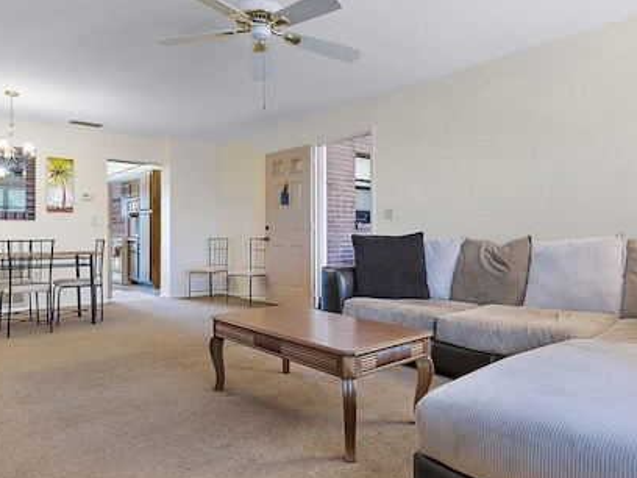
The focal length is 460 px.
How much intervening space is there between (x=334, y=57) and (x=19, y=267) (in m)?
4.41

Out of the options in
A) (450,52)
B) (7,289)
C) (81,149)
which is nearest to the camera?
(450,52)

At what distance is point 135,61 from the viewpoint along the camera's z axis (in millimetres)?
3809

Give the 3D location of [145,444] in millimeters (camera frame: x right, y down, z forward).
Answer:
(-793, 944, 2165)

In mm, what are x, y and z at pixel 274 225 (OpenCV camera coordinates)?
(-600, -187, 6285)

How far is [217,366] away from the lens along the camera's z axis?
2.87m

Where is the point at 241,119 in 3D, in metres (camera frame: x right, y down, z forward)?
(-0.98, -1.52, 5.84)

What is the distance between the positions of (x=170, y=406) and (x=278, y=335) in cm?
82

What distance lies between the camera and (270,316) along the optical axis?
287cm

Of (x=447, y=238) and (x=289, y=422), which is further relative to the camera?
(x=447, y=238)

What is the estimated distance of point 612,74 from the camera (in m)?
3.16

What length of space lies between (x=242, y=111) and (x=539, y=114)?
329 cm

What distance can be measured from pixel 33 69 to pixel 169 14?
70.2 inches

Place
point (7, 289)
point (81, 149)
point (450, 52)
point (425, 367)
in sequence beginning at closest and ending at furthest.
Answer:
point (425, 367), point (450, 52), point (7, 289), point (81, 149)

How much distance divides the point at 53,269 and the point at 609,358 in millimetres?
6164

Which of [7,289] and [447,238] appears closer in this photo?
[447,238]

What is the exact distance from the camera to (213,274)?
7.08m

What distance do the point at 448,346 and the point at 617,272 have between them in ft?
3.74

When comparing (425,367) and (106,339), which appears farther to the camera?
(106,339)

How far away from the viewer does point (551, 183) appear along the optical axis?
3505 mm

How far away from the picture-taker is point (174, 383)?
3029 mm

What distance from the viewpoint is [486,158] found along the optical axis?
389 cm

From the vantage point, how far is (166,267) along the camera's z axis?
23.2ft
